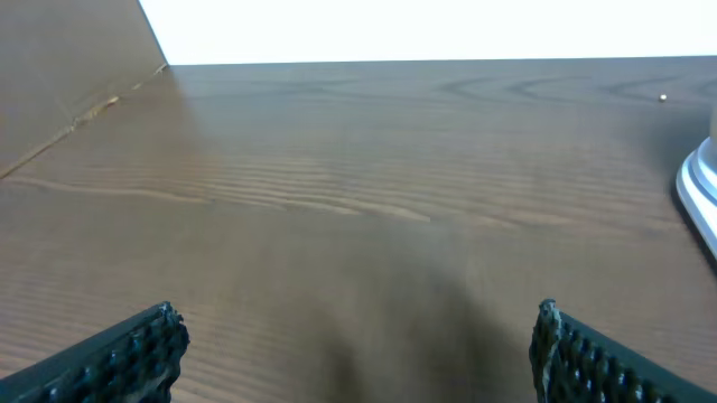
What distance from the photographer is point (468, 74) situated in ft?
1.664

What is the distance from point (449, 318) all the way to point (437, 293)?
2.0 centimetres

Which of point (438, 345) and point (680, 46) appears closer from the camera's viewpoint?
point (438, 345)

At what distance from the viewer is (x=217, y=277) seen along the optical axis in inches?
11.42

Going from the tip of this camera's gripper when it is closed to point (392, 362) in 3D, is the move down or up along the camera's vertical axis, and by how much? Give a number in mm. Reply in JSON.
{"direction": "down", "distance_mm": 66}

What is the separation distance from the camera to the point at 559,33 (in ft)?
1.659

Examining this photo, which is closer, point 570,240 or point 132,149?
point 570,240

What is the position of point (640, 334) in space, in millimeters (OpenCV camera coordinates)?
(171, 81, 221)

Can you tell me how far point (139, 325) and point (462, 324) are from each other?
0.203 metres

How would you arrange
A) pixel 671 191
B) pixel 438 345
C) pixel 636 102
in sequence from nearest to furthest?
pixel 438 345
pixel 671 191
pixel 636 102

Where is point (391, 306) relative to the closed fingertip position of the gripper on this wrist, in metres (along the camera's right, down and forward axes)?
(0.022, 0.039, 0.159)

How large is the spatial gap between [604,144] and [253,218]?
0.351m

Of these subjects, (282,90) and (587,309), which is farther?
(282,90)

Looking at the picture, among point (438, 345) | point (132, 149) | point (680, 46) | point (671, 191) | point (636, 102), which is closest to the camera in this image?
point (438, 345)

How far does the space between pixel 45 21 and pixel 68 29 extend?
1.10 inches

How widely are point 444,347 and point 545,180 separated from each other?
0.191 m

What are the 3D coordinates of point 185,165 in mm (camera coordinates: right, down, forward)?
(-202, -42, 415)

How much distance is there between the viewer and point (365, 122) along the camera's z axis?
0.442 meters

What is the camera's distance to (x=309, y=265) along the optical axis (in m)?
0.289

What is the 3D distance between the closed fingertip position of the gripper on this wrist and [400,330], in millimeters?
155

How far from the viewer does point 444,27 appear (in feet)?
1.740

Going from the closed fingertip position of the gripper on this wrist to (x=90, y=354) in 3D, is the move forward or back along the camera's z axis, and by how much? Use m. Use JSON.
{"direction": "back", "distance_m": 0.030}

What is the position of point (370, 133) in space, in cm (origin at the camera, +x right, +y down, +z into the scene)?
(1.0, -7.9, 42.2)

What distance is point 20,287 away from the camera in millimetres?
303

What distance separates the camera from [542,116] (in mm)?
410

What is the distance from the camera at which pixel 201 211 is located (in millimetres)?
353

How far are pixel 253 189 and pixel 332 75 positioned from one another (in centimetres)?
26.7
